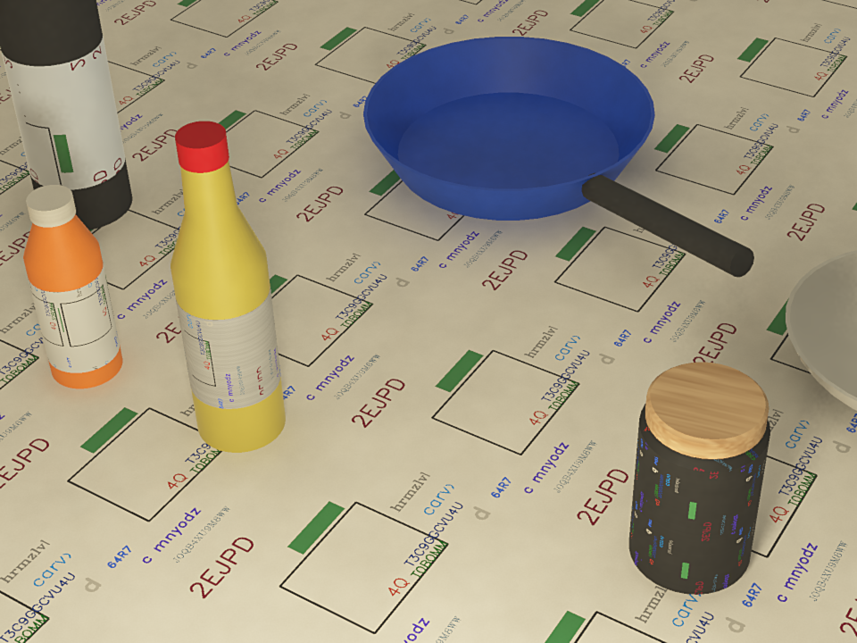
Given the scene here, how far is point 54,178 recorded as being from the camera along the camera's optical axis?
118.0cm

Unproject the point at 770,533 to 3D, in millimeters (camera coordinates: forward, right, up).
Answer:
(945, 213, -132)

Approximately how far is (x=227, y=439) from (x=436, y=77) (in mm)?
460

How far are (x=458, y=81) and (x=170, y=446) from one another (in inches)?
18.95

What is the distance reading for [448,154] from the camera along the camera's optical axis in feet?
4.183

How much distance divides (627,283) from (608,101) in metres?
0.230

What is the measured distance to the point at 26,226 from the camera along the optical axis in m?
1.219

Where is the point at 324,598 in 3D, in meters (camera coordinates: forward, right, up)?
(0.914, -0.063, -0.167)

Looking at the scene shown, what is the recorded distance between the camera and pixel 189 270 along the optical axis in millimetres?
924

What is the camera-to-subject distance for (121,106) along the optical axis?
1356 mm

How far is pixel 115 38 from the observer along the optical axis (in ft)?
4.763

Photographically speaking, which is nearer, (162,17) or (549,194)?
(549,194)

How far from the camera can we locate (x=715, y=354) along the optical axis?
3.530ft

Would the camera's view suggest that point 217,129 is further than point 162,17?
No

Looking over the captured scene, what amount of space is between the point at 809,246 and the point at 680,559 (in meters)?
0.378

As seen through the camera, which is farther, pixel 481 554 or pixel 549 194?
pixel 549 194

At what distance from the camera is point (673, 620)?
0.895m
